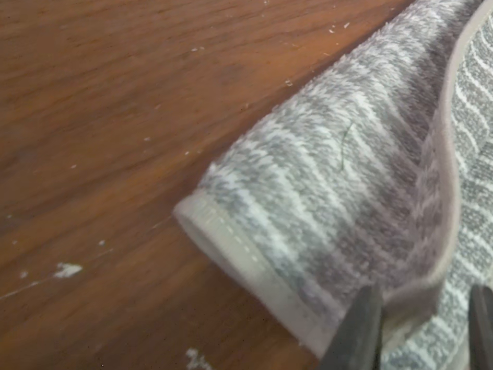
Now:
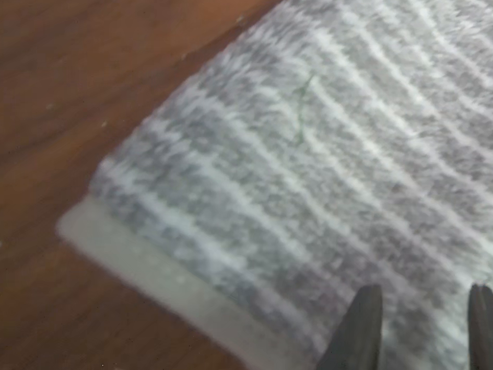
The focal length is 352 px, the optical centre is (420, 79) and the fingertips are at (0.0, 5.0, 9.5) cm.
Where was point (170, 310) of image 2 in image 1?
[245, 281]
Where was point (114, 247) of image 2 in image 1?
[216, 225]
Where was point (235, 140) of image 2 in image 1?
[300, 161]
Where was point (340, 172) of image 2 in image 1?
[367, 196]
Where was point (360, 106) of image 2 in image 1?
[382, 149]
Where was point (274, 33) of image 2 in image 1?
[327, 91]
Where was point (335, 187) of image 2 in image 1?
[364, 207]
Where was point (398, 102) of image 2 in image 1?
[409, 149]
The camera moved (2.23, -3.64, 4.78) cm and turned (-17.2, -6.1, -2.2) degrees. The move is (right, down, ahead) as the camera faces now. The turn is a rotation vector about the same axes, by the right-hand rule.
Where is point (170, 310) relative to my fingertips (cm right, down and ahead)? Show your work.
Match in image 1: (245, 281)
Lens distortion: small
Corrected for the turn = (245, 281) rotated by (17.2, 6.1, 2.2) degrees = (301, 148)
Disparity in y = 148 - 310 = -162 px
Pixels from centre = 148 - 79 = 69 px
Depth = (focal length * move down - pixels from centre * move ahead) / disparity = (352 * (-3.64) - 69 * 4.78) / (-162) = (-1281.28 - 329.82) / (-162) = -1611.1 / (-162) = 9.9 cm
Right of the camera ~ -7.1 cm
Down from the camera ~ 6.1 cm
From the fingertips = (right, down, depth) - fingertips = (-7.1, 6.1, 9.9) - (0.0, 5.0, 9.5) = (-7.1, 1.1, 0.4) cm
Between the fingers? no
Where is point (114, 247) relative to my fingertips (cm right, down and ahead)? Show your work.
Match in image 1: (216, 225)
Lens distortion: small
Corrected for the turn = (216, 225) rotated by (17.2, 6.1, 2.2) degrees = (272, 101)
Disparity in x = 272 - 114 = 158 px
Pixels from centre = 272 - 420 = -148 px
Depth = (focal length * move right - pixels from centre * move ahead) / disparity = (352 * 2.23 - (-148) * 4.78) / 158 = (784.96 - (-707.44)) / 158 = 1492.4 / 158 = 9.4 cm
Right of the camera ~ -8.3 cm
Down from the camera ~ 4.2 cm
From the fingertips = (right, down, depth) - fingertips = (-8.3, 4.2, 9.4) - (0.0, 5.0, 9.5) = (-8.3, -0.8, -0.1) cm
Between the fingers? no
